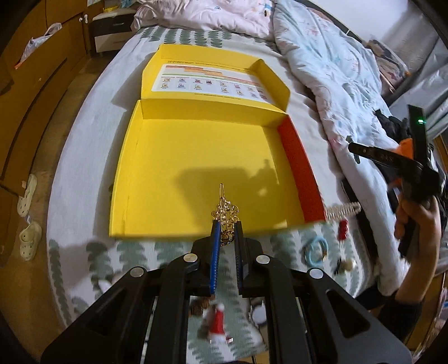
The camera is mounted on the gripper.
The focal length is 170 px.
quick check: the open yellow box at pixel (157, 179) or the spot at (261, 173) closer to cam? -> The open yellow box at pixel (157, 179)
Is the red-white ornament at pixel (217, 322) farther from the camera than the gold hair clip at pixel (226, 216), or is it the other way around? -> The red-white ornament
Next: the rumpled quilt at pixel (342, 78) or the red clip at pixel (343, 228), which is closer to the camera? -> The red clip
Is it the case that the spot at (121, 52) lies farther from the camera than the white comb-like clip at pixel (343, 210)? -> Yes
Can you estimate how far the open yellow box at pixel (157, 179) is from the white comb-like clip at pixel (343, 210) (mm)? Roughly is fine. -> 376 mm
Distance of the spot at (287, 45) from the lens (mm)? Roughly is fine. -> 590 mm
